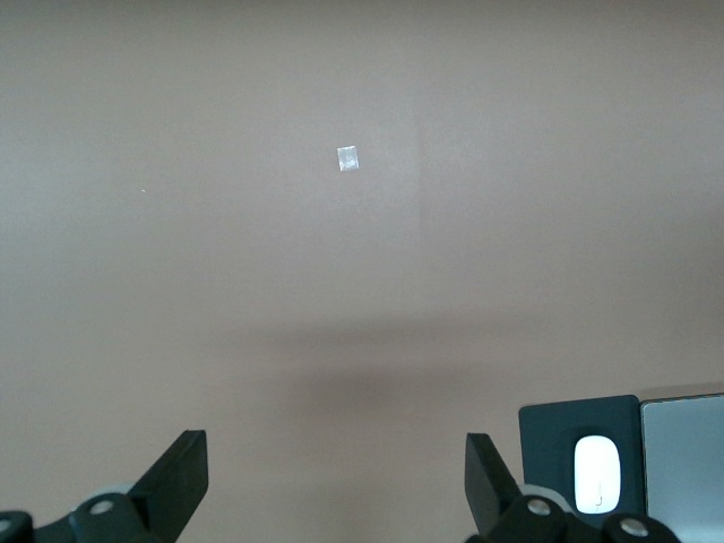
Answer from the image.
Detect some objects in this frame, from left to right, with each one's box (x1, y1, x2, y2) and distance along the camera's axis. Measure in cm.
1. small clear plastic square: [337, 146, 359, 172]; 57.2 cm
2. black mouse pad: [519, 395, 646, 527]; 59.7 cm
3. white computer mouse: [574, 436, 621, 514]; 59.1 cm
4. silver laptop: [641, 395, 724, 543]; 58.3 cm

